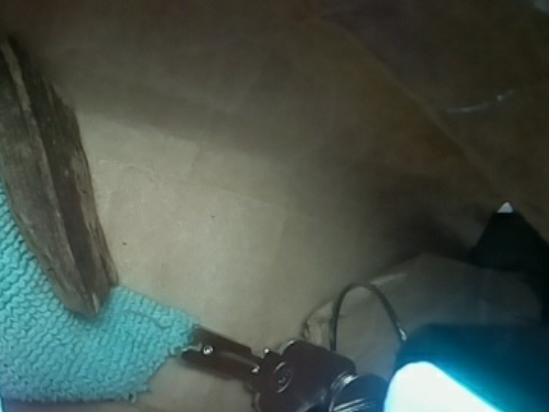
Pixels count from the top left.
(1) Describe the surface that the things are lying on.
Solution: They are on a plain, beige-to-brown surface that is dimly lit and partly in shadow.
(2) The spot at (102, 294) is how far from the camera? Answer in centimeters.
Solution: 11.8cm.
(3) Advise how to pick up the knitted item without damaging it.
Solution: Pinch a loose fold gently and lift slowly so the knit doesn't snag or stretch.
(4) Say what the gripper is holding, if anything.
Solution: Nothing can clearly be seen held in the gripper, though dark parts at the right edge may belong to it.
